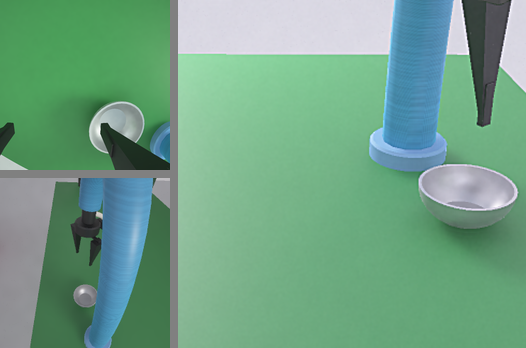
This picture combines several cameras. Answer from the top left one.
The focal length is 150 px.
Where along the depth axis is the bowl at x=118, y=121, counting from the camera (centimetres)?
27.4 cm
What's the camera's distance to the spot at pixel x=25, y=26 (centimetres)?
22.9 cm
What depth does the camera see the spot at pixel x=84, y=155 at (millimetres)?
285 mm
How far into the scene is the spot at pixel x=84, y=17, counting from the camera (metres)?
0.237 m
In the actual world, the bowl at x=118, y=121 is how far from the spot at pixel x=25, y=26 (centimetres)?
23.4 cm
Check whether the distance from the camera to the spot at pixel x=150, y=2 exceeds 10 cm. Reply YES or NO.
YES
